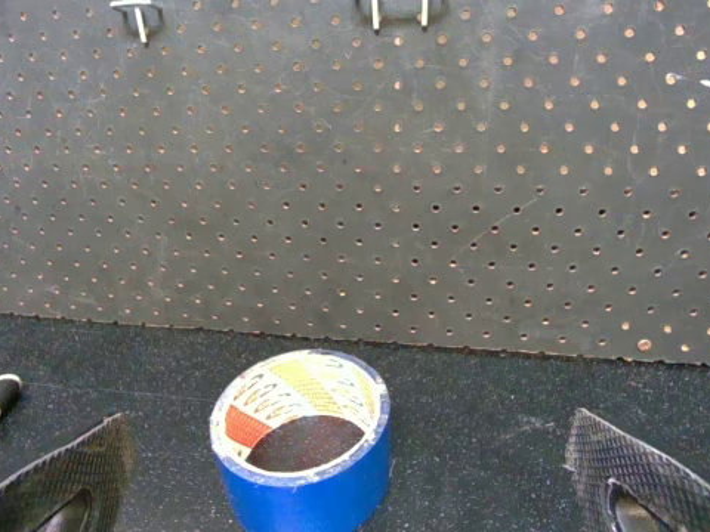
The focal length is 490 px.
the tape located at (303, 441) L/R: left
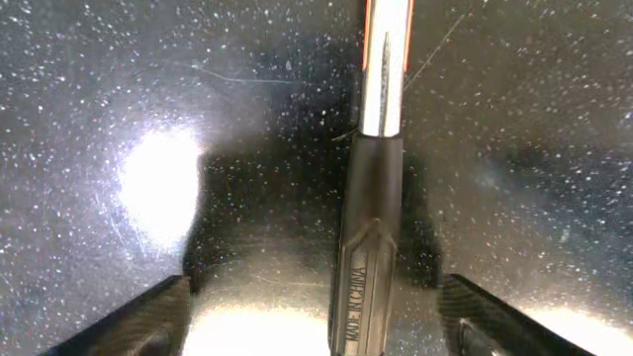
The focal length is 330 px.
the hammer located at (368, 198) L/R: right
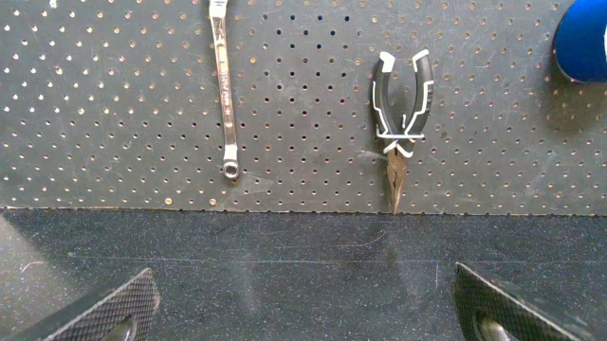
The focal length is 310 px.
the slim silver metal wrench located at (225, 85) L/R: left
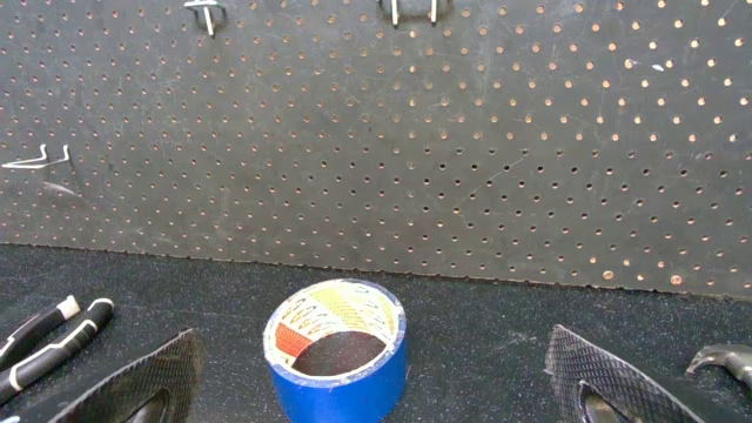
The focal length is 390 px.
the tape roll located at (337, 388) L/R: left
